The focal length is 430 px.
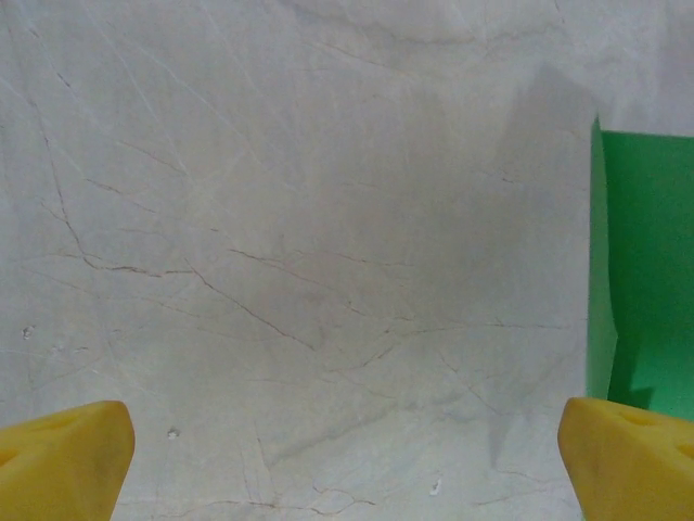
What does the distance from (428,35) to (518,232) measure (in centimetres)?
11.7

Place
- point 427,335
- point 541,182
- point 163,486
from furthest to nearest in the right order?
point 541,182 → point 427,335 → point 163,486

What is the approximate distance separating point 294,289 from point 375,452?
0.09 meters

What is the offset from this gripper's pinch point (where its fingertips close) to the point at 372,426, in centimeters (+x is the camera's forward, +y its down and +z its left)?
(10.7, 4.2, -1.4)

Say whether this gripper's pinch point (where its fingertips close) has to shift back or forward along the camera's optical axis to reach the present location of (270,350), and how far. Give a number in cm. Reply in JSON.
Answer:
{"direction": "forward", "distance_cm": 8.3}

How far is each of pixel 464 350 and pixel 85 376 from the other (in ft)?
0.57

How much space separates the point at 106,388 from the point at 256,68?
5.23 inches

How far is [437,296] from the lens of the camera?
0.22 metres

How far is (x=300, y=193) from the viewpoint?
0.18 metres

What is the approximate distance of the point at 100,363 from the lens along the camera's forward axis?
0.15 meters

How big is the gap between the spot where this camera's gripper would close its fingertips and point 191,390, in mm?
91

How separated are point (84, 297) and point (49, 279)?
12 millimetres

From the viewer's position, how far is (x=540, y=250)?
0.824ft

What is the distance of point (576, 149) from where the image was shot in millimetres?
264

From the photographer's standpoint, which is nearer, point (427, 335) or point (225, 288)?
point (225, 288)

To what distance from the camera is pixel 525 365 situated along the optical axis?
24.8cm

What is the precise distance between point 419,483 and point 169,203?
17.8cm

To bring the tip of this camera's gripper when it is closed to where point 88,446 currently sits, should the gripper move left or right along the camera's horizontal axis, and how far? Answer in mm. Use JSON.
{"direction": "left", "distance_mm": 48}

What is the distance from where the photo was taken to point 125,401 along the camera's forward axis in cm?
15.1

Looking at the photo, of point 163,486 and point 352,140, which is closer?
point 163,486

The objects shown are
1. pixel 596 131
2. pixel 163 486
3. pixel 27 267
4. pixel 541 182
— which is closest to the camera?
pixel 27 267

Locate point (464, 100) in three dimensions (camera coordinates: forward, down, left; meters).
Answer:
(0.221, -0.084, -0.065)

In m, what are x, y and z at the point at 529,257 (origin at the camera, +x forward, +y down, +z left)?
(0.247, -0.002, -0.110)

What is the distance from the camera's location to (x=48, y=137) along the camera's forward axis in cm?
13.9

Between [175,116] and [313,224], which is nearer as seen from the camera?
[175,116]

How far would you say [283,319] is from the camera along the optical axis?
0.18 meters

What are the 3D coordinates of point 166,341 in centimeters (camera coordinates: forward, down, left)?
(15.7, 2.9, 6.5)
